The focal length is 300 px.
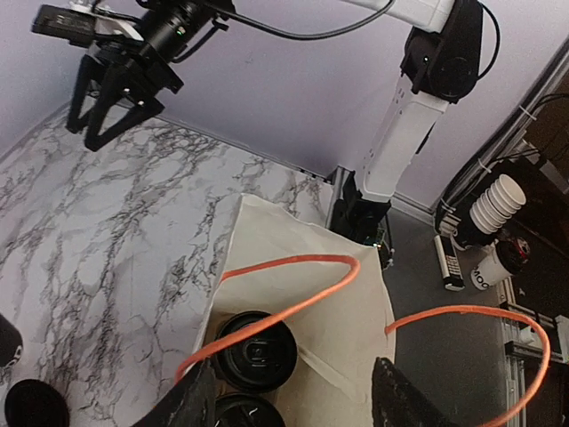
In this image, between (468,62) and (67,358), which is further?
(67,358)

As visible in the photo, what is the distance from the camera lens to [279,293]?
0.279 m

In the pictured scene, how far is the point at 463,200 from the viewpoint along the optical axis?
25.92 inches

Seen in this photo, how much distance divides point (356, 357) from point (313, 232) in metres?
0.098

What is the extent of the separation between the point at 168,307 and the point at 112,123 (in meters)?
0.465

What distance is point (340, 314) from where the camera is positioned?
235mm

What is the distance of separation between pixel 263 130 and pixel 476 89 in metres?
0.491

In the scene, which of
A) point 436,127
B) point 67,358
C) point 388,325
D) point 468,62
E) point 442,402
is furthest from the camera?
point 436,127

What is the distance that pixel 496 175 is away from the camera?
58.0cm

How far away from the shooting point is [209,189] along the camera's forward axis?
560 millimetres

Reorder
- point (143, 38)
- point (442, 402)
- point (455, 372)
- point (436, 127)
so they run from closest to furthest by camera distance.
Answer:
point (143, 38)
point (442, 402)
point (455, 372)
point (436, 127)

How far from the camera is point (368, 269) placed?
21.9 cm

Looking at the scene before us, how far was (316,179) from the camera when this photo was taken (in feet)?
2.187

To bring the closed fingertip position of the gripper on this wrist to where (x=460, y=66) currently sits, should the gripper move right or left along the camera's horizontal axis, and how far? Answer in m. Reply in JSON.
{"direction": "right", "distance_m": 0.180}

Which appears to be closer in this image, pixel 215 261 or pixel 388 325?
pixel 388 325

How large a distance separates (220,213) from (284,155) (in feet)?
0.897

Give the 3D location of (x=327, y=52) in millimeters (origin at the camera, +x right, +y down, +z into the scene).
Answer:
(74, -331, 529)

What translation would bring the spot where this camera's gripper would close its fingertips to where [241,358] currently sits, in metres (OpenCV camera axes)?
(-0.047, 0.077, 0.166)

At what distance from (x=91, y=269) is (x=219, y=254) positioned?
0.698 ft

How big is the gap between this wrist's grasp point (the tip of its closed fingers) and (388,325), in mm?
112

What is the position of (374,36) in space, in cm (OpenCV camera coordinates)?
(16.0, -34.7, 48.1)

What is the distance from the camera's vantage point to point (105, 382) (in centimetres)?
30.5

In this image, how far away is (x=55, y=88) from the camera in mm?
545

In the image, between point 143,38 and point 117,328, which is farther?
point 117,328

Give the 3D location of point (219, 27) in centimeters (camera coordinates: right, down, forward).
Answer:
(-8.0, -21.5, 28.3)

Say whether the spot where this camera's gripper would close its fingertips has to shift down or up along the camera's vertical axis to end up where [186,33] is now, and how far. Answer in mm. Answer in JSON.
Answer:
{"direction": "up", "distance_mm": 233}

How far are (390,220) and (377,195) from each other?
251 millimetres
